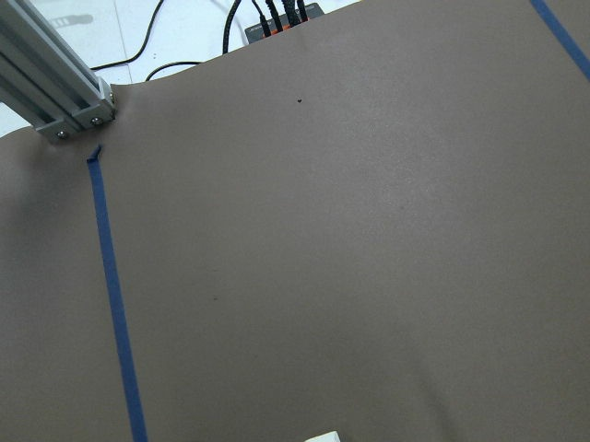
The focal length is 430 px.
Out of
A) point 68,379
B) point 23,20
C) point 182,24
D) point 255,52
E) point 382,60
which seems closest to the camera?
point 23,20

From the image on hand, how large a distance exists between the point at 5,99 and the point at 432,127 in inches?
13.03

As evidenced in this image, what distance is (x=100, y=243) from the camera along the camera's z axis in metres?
0.342

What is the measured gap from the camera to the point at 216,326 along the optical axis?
0.304 m

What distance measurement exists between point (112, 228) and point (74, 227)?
34mm

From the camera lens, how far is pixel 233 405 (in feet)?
0.929

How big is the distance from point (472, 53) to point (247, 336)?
0.287m

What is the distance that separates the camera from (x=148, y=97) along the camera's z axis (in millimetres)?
386

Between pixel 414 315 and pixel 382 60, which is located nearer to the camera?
pixel 414 315

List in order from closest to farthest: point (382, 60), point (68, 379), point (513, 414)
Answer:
1. point (513, 414)
2. point (68, 379)
3. point (382, 60)

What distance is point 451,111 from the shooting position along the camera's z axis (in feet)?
1.096

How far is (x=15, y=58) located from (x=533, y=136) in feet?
1.242

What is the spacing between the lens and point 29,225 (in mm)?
359

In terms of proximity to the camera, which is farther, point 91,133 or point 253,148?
point 91,133

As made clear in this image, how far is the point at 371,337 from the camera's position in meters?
0.285

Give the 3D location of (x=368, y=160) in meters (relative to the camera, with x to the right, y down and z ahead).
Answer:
(0.056, -0.046, 0.331)

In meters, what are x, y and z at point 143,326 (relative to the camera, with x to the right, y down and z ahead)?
(-0.112, 0.078, 0.312)

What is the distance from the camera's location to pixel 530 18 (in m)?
0.353

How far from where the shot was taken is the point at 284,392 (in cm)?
28.1

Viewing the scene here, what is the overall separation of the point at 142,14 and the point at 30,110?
0.996ft

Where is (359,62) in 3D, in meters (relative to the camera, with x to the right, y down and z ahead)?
(0.054, -0.135, 0.365)

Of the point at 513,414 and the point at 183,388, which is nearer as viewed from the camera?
the point at 513,414

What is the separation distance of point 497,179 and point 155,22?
0.485 m
